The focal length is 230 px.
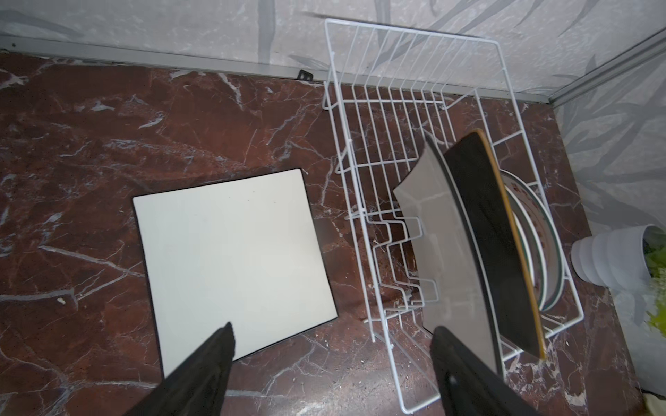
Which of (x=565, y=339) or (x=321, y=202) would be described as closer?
(x=321, y=202)

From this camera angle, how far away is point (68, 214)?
0.919ft

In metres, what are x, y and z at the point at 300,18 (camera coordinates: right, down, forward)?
(-0.048, -0.267, 0.354)

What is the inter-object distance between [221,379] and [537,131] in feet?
2.633

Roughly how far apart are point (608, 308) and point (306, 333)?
2.370 ft

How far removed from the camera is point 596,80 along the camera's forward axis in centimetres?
59.6

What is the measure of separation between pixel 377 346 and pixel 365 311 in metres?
0.052

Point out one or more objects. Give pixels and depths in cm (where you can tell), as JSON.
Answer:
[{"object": "white wire dish rack", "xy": [415, 32]}, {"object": "black square plate", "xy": [493, 231], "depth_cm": 22.3}]

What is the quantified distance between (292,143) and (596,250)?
0.662 metres

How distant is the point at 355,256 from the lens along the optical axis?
38.2 cm

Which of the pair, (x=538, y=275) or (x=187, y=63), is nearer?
(x=538, y=275)

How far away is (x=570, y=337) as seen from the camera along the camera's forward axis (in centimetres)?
49.2

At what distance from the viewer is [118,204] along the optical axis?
11.71 inches

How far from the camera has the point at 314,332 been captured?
1.115 feet

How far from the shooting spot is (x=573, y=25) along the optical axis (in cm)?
45.2

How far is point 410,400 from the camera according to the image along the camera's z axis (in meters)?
0.362

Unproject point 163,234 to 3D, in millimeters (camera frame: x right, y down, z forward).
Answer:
(-209, 31, 290)

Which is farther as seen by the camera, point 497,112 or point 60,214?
point 497,112
